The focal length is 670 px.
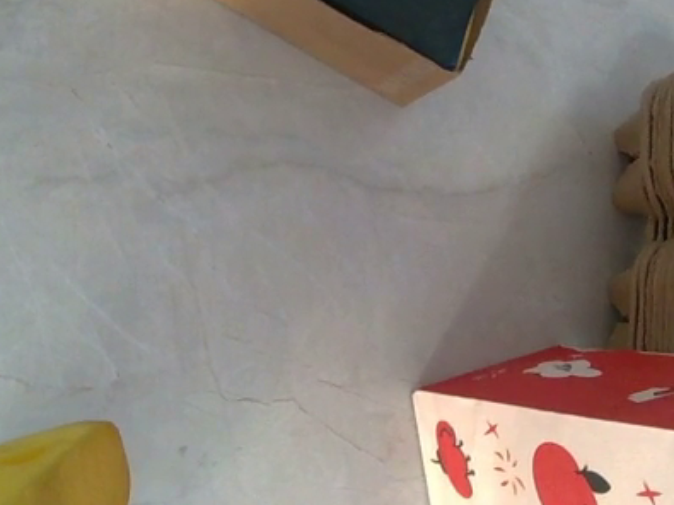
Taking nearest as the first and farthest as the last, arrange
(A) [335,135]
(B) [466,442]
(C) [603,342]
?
(B) [466,442] < (A) [335,135] < (C) [603,342]

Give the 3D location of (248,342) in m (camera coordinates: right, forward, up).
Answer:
(-0.042, 0.330, -0.042)

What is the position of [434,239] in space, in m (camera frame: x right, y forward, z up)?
(0.056, 0.380, 0.007)

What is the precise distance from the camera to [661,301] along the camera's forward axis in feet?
1.194

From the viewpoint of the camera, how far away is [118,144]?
312 mm

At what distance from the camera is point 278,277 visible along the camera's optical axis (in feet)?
1.112

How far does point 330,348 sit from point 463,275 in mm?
93

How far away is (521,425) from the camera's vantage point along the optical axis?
28.6 centimetres

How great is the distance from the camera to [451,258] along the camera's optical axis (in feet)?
1.259

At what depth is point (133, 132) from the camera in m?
0.315

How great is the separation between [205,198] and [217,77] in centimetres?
6.2

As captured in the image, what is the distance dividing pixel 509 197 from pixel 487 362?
10.2 centimetres

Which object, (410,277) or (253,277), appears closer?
(253,277)

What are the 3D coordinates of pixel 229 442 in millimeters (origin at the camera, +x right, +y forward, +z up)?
(-49, 322, -87)

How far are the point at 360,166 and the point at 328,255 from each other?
0.173 feet

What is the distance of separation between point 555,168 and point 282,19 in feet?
0.669

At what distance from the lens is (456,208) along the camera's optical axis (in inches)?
15.29

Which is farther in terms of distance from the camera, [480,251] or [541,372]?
[480,251]

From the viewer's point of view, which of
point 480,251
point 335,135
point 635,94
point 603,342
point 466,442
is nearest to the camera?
point 466,442

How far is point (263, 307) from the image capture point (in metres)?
0.334

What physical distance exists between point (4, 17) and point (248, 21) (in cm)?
11.1

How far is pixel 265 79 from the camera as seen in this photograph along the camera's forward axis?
0.345 metres
